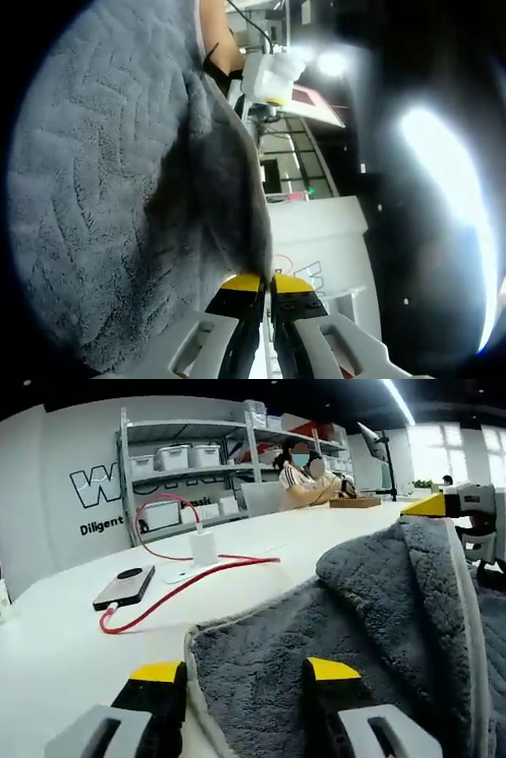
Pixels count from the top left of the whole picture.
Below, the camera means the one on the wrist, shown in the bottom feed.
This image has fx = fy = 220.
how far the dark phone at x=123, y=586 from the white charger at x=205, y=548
about 154 mm

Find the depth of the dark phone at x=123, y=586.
about 297 mm

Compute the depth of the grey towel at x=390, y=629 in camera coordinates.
about 110 mm

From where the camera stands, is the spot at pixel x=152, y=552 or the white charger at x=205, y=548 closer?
the white charger at x=205, y=548

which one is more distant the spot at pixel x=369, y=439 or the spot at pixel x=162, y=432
the spot at pixel x=162, y=432

